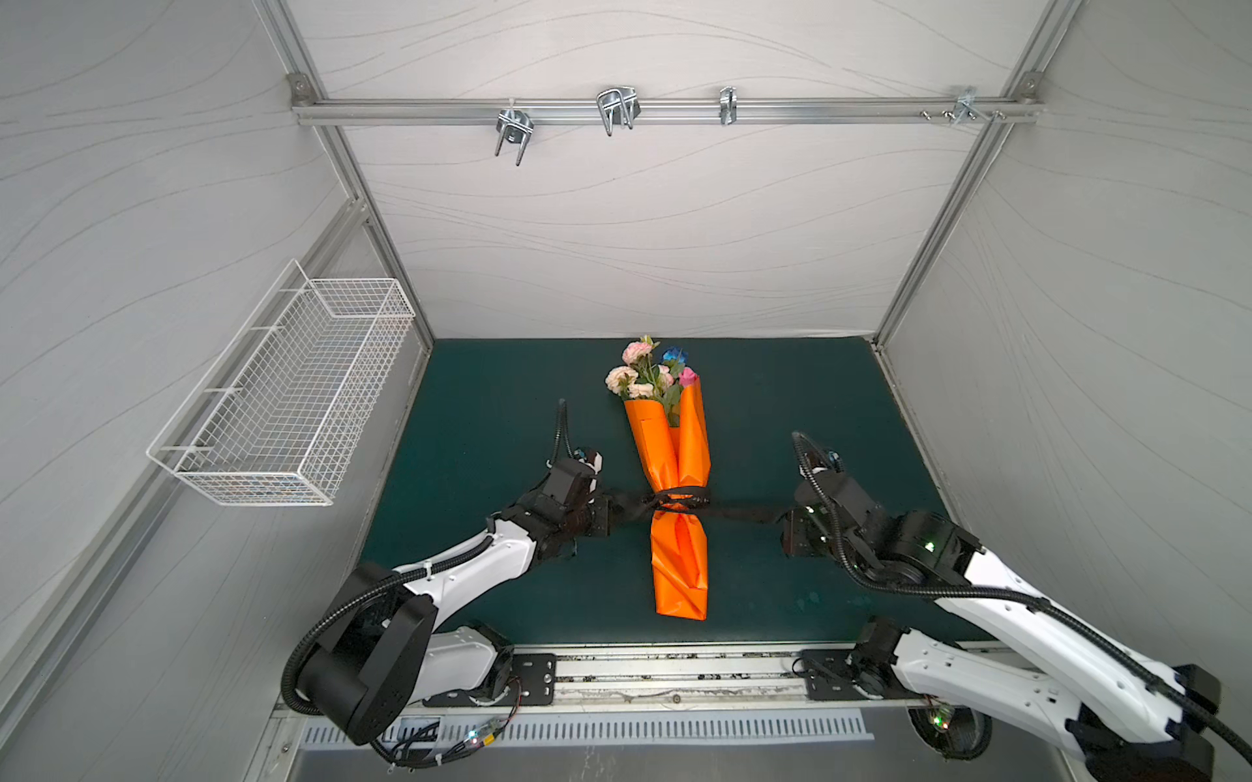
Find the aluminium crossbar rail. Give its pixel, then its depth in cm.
(307, 111), 78.7 cm
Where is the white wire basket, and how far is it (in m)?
(282, 416), 0.696 m
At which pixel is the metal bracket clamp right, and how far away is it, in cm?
(965, 105), 78.3 cm
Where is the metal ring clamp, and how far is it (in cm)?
(728, 113), 79.8 cm
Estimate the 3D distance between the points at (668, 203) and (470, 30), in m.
0.44
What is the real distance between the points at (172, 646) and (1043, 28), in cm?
150.0
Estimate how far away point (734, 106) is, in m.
0.79
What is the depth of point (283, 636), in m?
0.74
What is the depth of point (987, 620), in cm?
46.4
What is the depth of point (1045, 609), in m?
0.45
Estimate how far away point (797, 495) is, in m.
0.58
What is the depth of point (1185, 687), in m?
0.41
